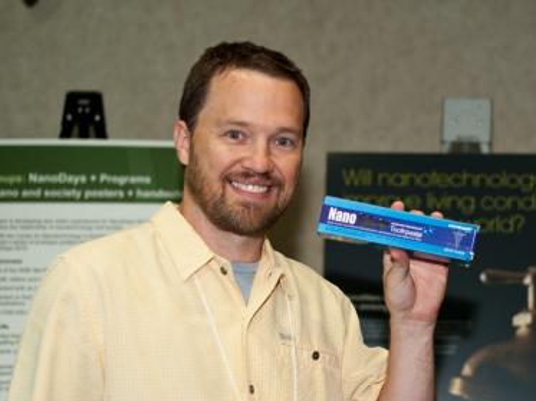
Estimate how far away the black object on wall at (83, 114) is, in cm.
333.8
